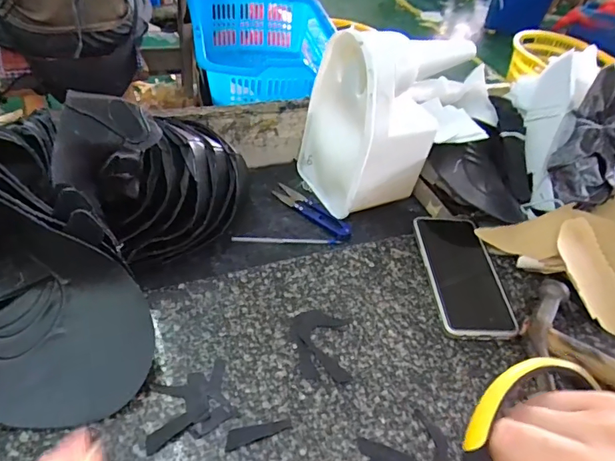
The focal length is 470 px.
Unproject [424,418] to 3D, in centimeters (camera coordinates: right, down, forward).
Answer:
(9.8, 15.8, 39.7)

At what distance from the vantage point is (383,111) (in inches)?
19.77

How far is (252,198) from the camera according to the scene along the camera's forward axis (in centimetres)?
60.2

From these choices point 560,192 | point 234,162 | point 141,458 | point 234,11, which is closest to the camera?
point 141,458

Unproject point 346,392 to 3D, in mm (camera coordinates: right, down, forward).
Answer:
(33, 139, 404)

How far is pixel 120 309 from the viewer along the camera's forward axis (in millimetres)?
382

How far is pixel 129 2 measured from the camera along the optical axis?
122.5cm

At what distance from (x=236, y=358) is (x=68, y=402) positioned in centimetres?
13.4

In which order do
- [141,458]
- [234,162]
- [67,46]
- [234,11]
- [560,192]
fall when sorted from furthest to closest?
[234,11] → [67,46] → [560,192] → [234,162] → [141,458]

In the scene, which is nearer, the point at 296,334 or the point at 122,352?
the point at 122,352

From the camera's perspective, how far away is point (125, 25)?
124.3 cm

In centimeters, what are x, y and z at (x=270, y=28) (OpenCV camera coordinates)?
(-13.6, -74.8, 173.7)

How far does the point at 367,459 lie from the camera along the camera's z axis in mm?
366

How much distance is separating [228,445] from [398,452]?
0.437 feet

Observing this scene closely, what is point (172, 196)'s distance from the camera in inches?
18.41

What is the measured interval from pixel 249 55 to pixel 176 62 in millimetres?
641

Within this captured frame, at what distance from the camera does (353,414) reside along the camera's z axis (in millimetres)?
391

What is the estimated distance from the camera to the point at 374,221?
0.610 m

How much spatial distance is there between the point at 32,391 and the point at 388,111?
41.7 cm

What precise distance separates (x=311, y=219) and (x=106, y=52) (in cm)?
97.7

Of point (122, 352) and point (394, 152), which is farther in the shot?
point (394, 152)

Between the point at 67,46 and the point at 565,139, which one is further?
the point at 67,46

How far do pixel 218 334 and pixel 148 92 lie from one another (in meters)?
2.150
